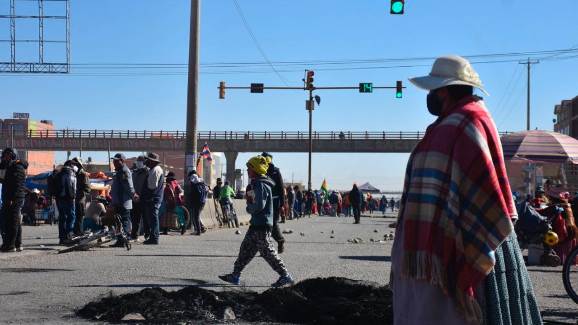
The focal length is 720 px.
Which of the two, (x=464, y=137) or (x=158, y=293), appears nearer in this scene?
(x=464, y=137)

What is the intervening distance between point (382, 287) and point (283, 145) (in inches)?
2495

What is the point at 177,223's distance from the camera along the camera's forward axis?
796 inches

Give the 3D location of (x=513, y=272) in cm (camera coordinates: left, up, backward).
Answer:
(-115, -56, -368)

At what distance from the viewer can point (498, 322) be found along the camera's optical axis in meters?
3.54

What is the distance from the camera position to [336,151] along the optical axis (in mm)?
70938

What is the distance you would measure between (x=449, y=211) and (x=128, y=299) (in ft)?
14.2

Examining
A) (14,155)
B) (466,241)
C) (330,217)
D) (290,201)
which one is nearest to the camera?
(466,241)

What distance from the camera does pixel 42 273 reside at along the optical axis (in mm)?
10133

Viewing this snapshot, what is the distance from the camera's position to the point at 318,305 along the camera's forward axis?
6.80 meters

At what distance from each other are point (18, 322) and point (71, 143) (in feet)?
235

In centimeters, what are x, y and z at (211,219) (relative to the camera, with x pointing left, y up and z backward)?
(260, -190, -2406)

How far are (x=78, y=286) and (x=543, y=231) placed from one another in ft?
25.3

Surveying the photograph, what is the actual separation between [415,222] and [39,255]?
1046 cm

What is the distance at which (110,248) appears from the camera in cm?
1452

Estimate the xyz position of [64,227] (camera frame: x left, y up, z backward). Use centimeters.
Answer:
(455, -132, -1455)

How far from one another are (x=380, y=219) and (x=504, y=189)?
142ft

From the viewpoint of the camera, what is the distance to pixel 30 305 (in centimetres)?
733

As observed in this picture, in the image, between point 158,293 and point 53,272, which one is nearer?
point 158,293

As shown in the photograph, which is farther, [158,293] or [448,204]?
[158,293]

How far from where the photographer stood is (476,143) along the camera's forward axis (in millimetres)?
3584

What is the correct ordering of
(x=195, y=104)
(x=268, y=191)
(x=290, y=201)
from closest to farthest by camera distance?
(x=268, y=191) < (x=195, y=104) < (x=290, y=201)

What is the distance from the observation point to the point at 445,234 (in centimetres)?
360
